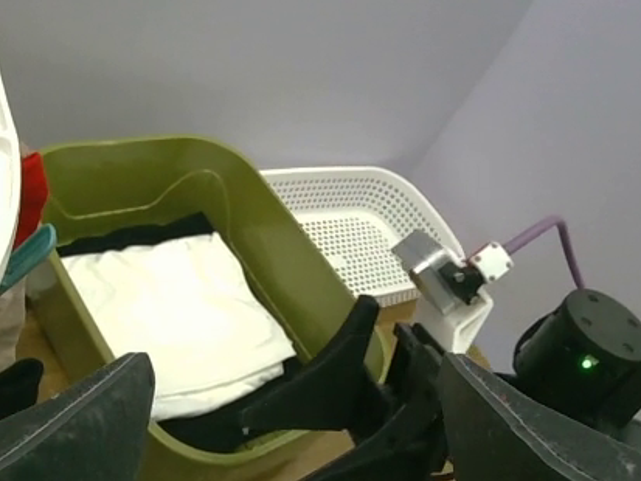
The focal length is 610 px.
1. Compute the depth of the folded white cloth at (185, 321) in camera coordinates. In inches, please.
Looks like 26.1 inches.
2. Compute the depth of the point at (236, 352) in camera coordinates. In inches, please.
Looks like 26.1 inches.
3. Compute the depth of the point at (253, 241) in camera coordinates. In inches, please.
Looks like 30.0 inches.
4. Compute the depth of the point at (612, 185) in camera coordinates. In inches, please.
Looks like 32.5 inches.
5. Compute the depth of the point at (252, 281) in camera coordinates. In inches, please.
Looks like 30.0 inches.
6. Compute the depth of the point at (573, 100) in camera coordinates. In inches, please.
Looks like 34.0 inches.
